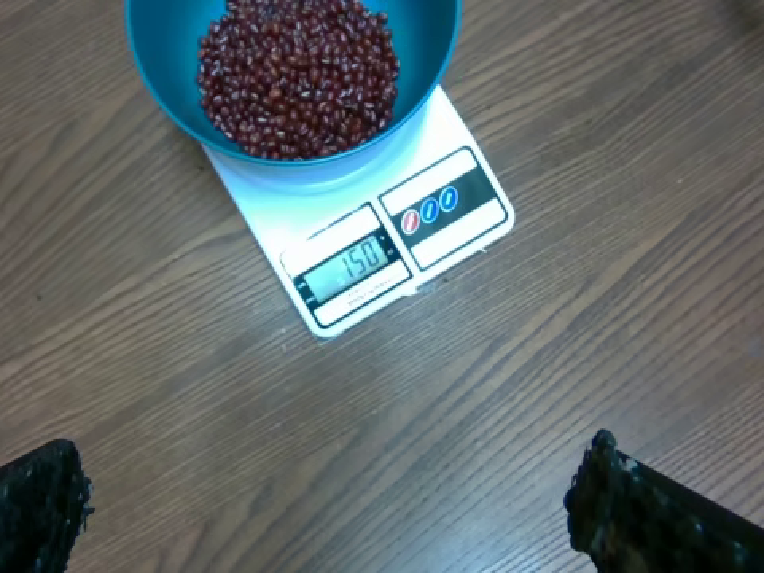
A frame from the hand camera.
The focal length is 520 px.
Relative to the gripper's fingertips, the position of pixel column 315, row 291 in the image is higher.
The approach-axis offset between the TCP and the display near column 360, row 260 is 23.6 centimeters.
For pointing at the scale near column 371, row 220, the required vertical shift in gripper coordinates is down.
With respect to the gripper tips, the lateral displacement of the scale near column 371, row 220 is 2.1 centimeters right.
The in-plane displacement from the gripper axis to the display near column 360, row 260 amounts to 1.4 centimeters right and 5.8 centimeters down.
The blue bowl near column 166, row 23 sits 27.9 centimeters from the gripper's fingertips.
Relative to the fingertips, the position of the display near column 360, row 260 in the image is higher.
